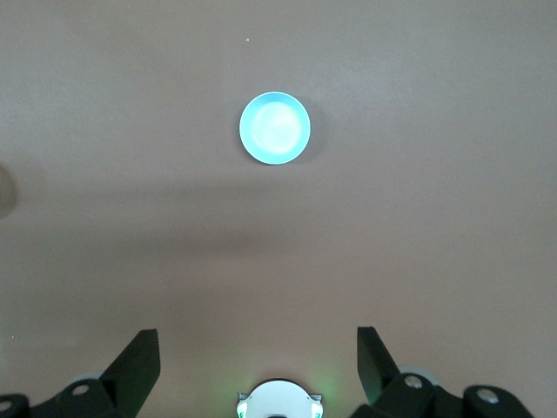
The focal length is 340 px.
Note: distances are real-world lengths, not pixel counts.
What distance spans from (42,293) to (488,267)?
92.6 centimetres

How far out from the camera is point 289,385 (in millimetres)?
719

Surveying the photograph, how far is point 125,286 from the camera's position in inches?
27.79

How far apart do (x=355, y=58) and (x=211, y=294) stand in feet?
1.733

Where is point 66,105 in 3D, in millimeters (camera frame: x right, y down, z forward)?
(-397, -194, 619)

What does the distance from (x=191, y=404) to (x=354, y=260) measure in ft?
1.658

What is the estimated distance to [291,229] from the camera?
0.654 metres

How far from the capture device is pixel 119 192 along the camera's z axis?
2.148ft

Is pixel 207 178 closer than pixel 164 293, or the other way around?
pixel 207 178

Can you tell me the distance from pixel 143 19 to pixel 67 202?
0.376 meters

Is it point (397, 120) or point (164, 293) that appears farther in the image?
point (164, 293)

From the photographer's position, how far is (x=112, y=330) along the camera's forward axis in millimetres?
734

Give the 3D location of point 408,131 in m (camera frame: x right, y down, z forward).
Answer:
(0.228, -0.140, 0.599)

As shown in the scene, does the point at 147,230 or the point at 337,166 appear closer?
the point at 337,166

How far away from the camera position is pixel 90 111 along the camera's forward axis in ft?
2.030

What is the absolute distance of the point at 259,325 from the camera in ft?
2.329

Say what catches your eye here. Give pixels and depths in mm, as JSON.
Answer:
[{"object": "blue bowl", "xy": [274, 130], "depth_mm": 602}]

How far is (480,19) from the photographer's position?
1.802 ft
